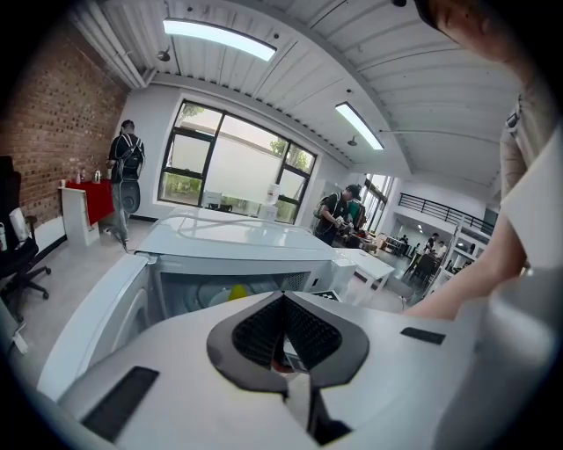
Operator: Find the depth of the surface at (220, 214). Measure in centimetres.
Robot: The depth is 36.4 centimetres.
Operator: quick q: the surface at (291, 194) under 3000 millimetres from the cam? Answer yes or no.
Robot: No
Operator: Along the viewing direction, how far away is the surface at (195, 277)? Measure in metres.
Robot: Its depth is about 0.361 metres.
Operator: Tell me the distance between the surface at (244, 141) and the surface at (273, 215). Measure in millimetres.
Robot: ~1891 millimetres
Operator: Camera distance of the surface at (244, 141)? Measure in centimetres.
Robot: Around 271.5 centimetres.
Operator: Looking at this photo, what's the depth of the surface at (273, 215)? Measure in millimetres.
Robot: Approximately 2929 millimetres.
